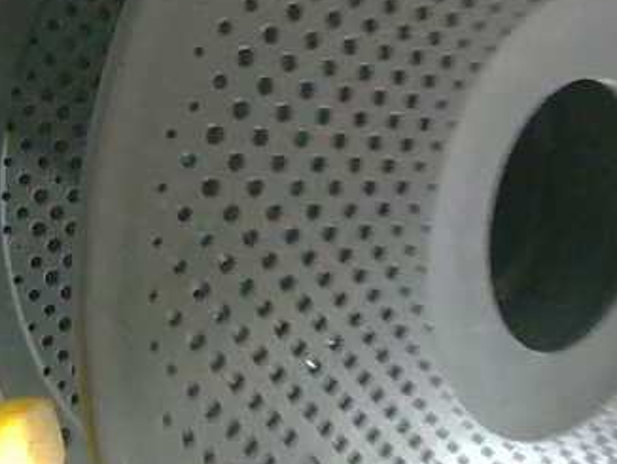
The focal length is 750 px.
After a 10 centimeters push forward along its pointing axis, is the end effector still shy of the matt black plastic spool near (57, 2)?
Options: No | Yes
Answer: No
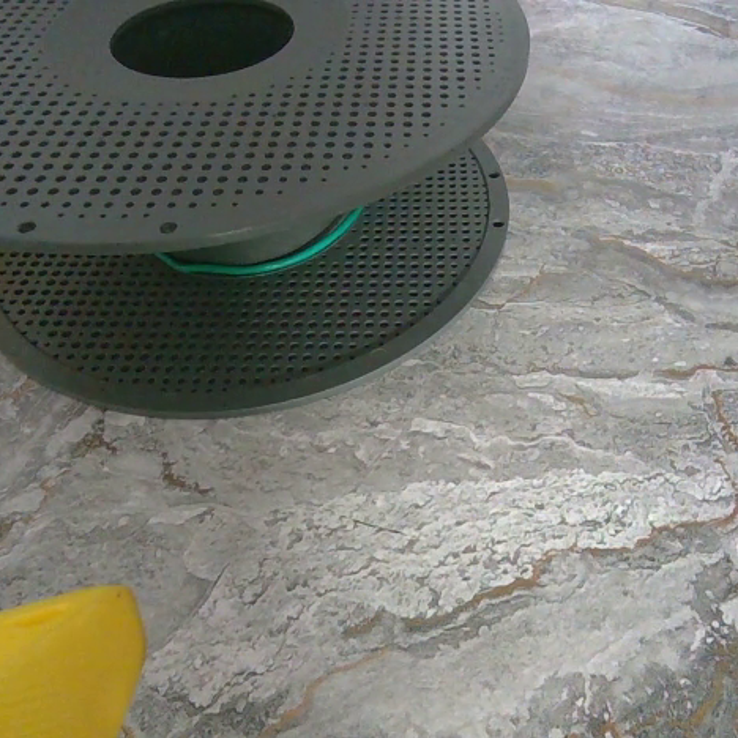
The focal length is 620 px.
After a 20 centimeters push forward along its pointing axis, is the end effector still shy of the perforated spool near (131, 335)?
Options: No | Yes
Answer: No
